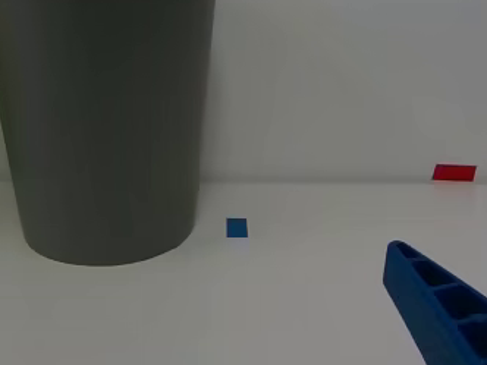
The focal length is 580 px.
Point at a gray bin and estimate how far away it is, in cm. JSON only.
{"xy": [99, 119], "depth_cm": 41.5}
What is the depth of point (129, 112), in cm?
41.8
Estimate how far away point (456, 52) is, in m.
0.58
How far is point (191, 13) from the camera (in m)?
0.42
